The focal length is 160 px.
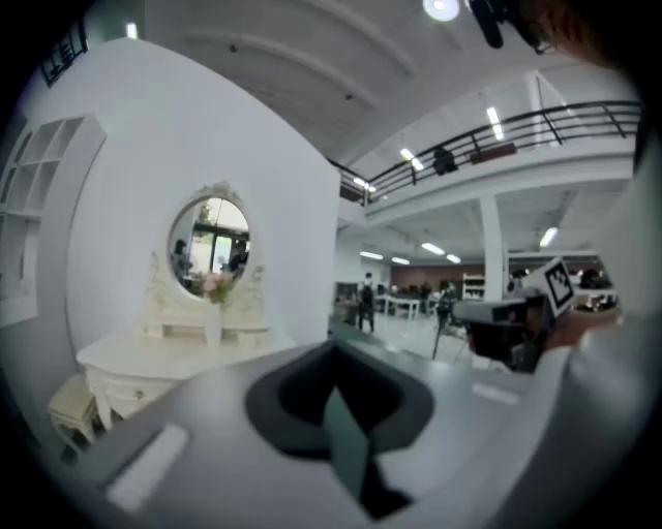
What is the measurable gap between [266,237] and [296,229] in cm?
20.9

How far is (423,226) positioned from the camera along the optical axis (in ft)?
11.74

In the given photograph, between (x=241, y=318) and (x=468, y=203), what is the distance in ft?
9.88

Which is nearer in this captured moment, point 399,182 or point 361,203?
point 399,182

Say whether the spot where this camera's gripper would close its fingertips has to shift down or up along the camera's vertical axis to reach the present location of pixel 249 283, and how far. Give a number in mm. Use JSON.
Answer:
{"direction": "down", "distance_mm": 53}

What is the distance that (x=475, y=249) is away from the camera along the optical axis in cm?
429.8

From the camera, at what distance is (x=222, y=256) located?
78.7 centimetres

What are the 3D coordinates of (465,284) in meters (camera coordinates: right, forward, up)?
(5.498, 5.217, -0.812)

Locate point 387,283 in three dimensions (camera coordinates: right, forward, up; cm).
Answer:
(203.9, 552.2, -69.0)

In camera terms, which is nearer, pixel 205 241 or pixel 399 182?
pixel 205 241

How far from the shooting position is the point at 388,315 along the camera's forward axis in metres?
5.46

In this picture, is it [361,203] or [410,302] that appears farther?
[410,302]

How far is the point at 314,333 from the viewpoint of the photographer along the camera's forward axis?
108.9 cm

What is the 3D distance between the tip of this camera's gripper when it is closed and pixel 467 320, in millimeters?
174

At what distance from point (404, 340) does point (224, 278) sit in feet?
12.73

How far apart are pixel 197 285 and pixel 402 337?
161.69 inches

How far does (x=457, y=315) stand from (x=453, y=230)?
4517 mm

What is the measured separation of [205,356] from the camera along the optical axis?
492 millimetres

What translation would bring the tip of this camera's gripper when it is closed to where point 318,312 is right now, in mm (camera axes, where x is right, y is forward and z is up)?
(-109, 999, -296)

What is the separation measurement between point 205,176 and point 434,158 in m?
3.83

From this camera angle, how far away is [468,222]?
2.86m

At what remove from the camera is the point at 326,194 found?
3.828 feet

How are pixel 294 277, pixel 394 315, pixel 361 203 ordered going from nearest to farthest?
pixel 294 277
pixel 361 203
pixel 394 315

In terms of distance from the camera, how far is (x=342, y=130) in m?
3.82

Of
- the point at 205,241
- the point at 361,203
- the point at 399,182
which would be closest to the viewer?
the point at 205,241

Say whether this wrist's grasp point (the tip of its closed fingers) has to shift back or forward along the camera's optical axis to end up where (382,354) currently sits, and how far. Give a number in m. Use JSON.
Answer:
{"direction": "back", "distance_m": 0.027}

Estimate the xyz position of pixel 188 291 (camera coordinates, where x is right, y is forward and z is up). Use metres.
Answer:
(-0.777, 0.666, -0.147)
